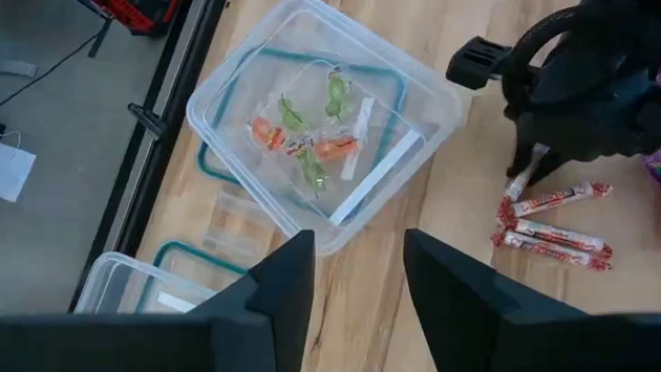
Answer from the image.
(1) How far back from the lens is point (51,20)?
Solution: 73.7 in
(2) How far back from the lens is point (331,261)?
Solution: 13.7 in
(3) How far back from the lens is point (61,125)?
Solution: 67.4 in
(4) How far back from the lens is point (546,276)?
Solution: 11.2 in
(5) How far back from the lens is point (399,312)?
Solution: 12.4 in
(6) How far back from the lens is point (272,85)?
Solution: 16.3 in
